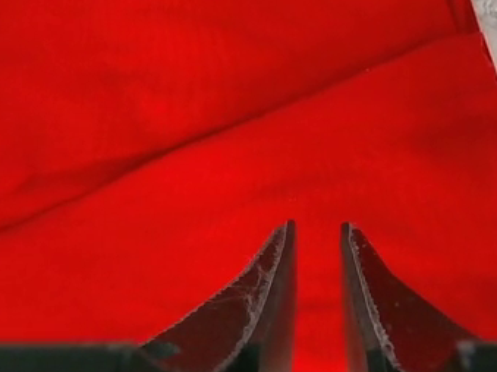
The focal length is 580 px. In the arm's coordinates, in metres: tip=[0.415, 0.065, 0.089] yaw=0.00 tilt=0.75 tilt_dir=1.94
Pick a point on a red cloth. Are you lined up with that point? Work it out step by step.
Red cloth: at (217, 43)
Going straight down, the gripper lands at: (378, 183)
Error right in the image ≈ -0.064 m
Error up in the image ≈ 0.053 m
Image right, in the arm's axes = (cos(yaw), sin(yaw)) = (cos(0.00), sin(0.00)) = (1.000, 0.000)
Image up, in the arm's axes = (-sin(yaw), cos(yaw)) = (0.000, 1.000)
Move = error right × image right + error up × image up = -0.064 × (1.000, 0.000) + 0.053 × (0.000, 1.000) = (-0.064, 0.053) m
Target = tip + move = (0.415, 0.065) + (-0.064, 0.053) = (0.351, 0.118) m
Length of the move = √((-0.064)² + 0.053²) = 0.083 m
Lined up (within 0.02 m)? 0.083 ≥ 0.02, so no
